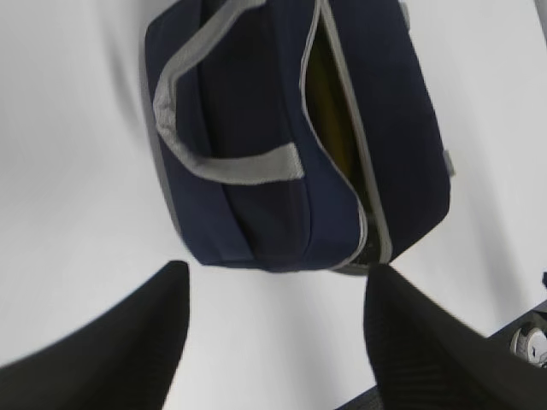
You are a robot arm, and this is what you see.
1. please estimate depth for the lunch bag at <255, 128>
In inches, please.
9.3 in or so.
2. Give the range difference of the point at <483, 302> relative to the point at <233, 342>. In inches, please.
5.9 in more distance.
3. Roughly how much farther back than the point at <79, 294> is the point at <455, 300> in inches?
Just about 7.4 in.
